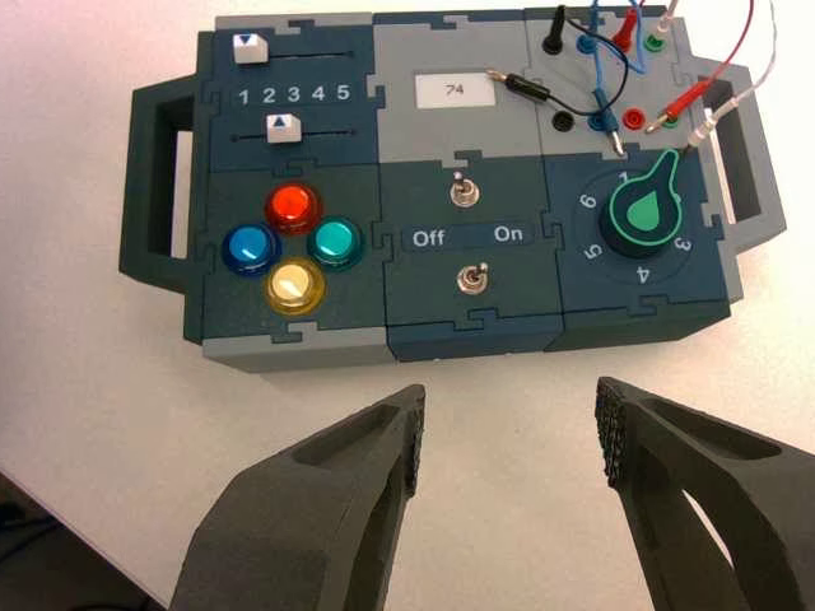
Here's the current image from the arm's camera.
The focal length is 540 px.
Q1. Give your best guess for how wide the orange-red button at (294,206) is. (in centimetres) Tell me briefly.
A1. Maybe 3.0 centimeters.

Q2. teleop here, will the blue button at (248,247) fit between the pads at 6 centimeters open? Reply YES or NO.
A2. YES

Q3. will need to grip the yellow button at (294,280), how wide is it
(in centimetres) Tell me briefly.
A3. 3.0 centimeters, roughly.

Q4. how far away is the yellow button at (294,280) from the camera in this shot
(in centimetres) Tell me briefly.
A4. It's about 29.1 centimeters away.

